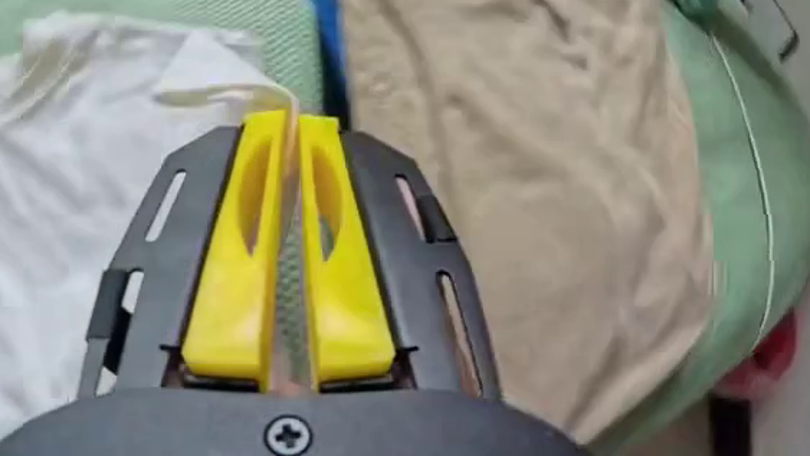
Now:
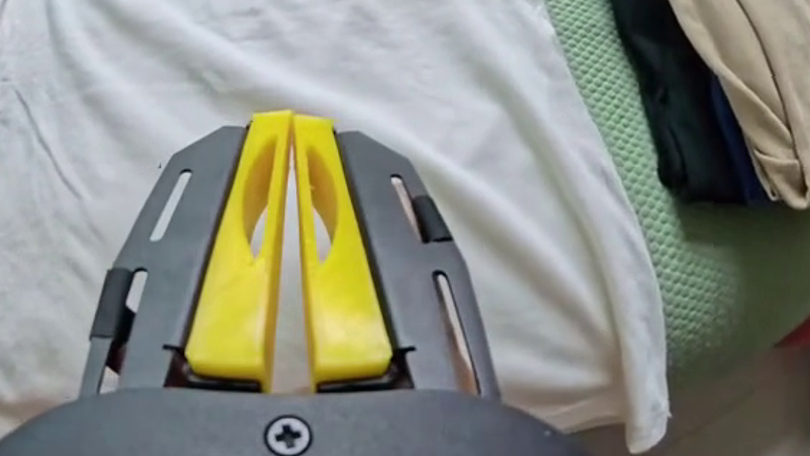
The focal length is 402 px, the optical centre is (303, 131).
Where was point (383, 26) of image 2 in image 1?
[70, 205]
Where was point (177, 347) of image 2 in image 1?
on the gripper
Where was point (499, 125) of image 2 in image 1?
hidden
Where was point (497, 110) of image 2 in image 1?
hidden
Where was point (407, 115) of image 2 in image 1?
[73, 310]
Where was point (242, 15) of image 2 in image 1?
out of view
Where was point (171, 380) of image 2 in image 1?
on the gripper
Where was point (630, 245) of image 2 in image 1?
out of view
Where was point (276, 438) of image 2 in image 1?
on the gripper
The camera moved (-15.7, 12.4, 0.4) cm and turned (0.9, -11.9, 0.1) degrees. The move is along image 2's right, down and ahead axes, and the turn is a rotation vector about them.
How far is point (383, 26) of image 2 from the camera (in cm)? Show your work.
Match in image 1: (70, 205)
Lens distortion: too large to triangulate
Depth ≈ 26.3 cm
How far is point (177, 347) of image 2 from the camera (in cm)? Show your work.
Match in image 1: it moves with the camera, so can't triangulate
Depth ≈ 6.0 cm
